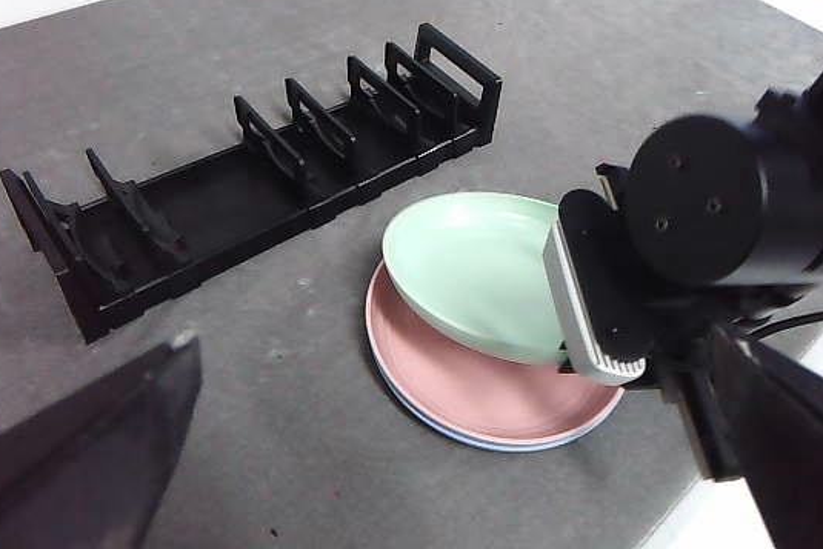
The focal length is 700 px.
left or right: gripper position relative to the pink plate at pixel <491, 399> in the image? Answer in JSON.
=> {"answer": "left"}
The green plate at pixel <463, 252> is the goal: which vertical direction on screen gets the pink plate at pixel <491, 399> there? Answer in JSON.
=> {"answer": "up"}
